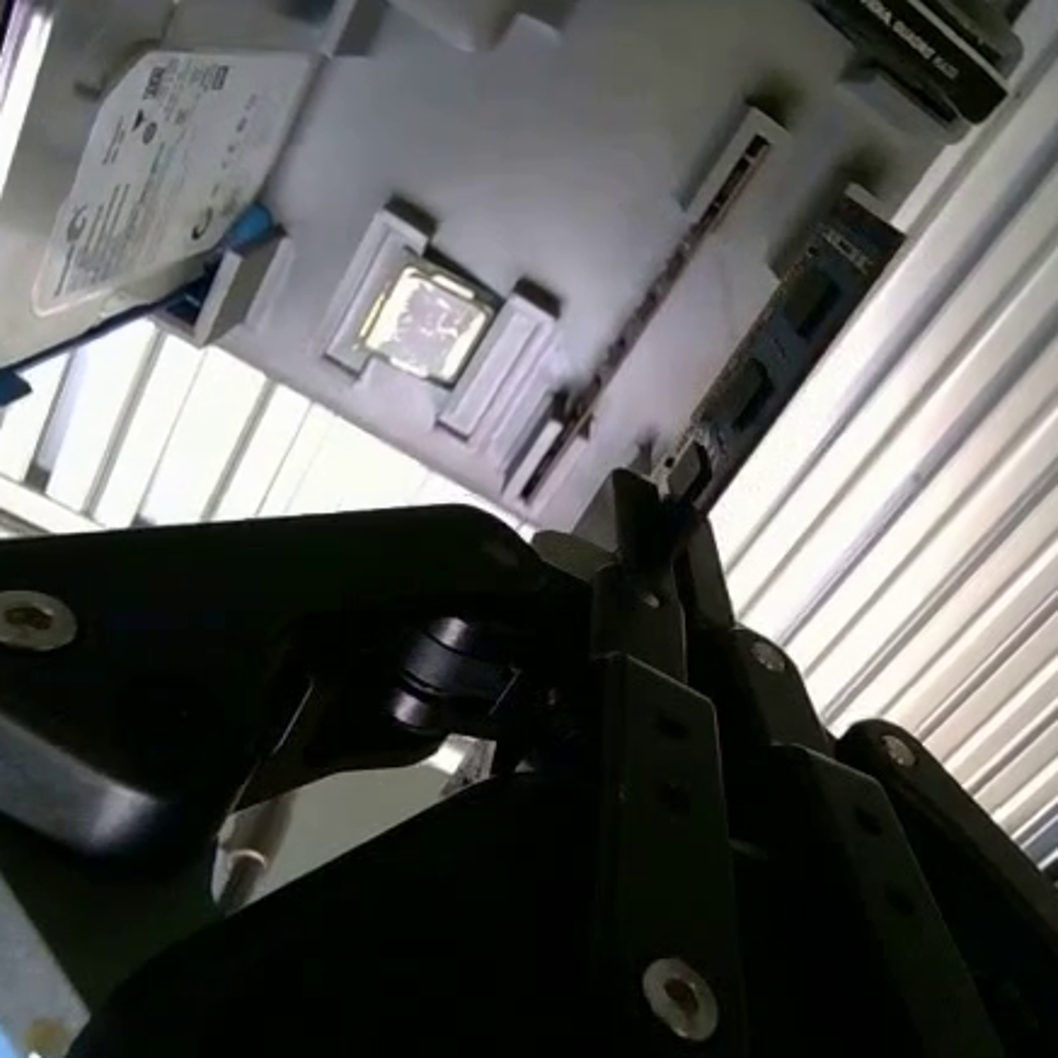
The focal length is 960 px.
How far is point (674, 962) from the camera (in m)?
0.065
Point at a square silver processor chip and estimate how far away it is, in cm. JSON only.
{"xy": [427, 323], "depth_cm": 30.9}
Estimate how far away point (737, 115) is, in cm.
28.6
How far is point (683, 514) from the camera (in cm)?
14.2
